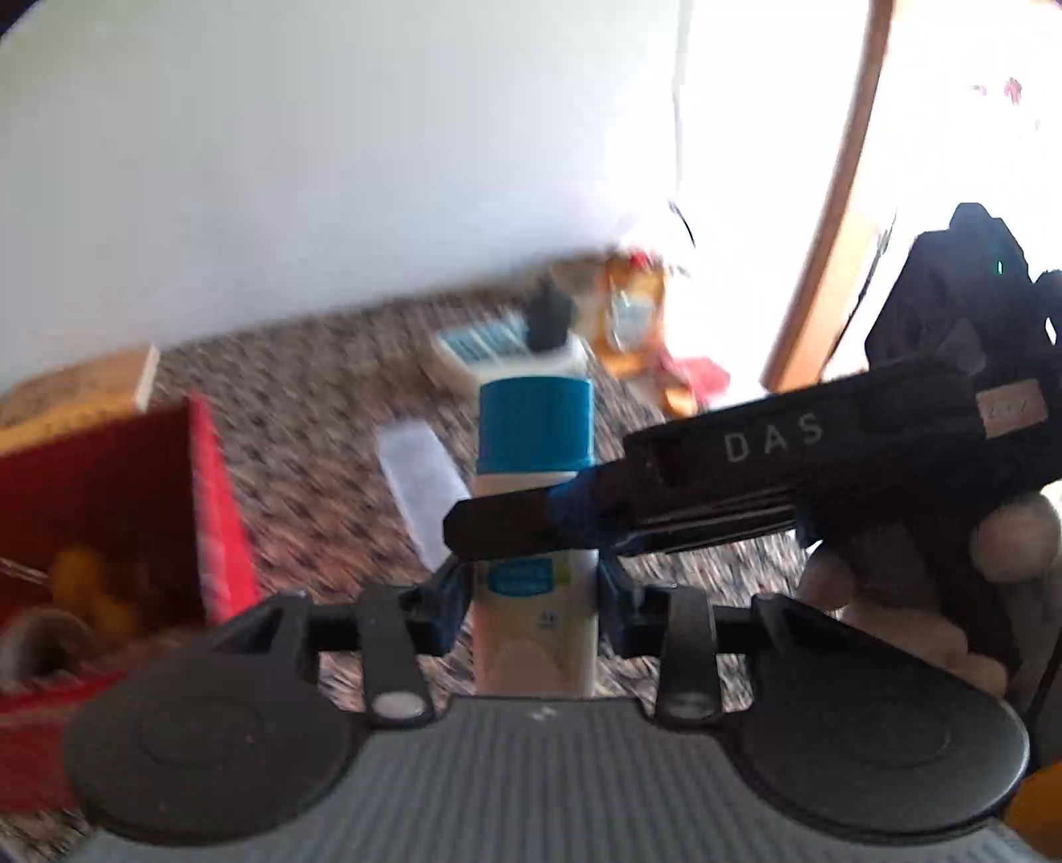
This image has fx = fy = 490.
the blue cap how wide
(in millimeters) Tell me briefly. Probably around 32 mm.
Is the blue cap or is the black plug the farther one from the camera? Tell me briefly. The black plug.
What depth would a depth sensor at the camera report for the black bar marked DAS? (in millimeters) Answer in a sentence. I'd estimate 91 mm.
